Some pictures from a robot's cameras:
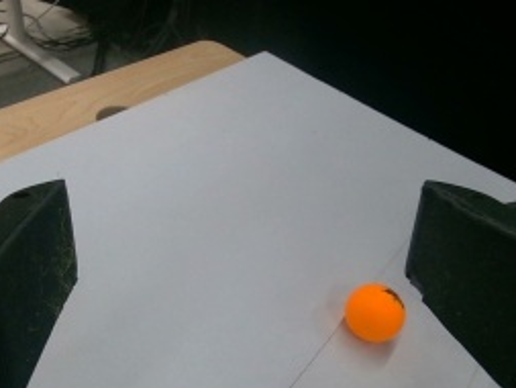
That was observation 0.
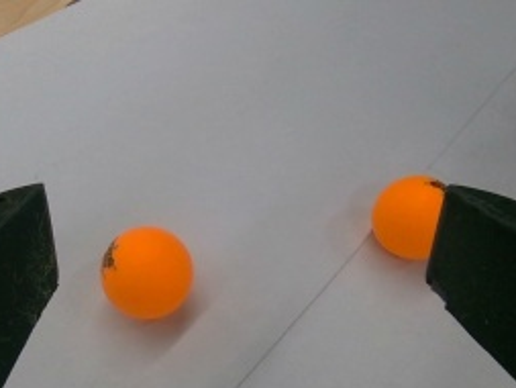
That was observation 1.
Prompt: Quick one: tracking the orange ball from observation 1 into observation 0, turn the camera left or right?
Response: right

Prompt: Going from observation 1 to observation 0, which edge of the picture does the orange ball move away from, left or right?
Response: left

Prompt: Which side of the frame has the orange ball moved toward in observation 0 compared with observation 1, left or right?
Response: right

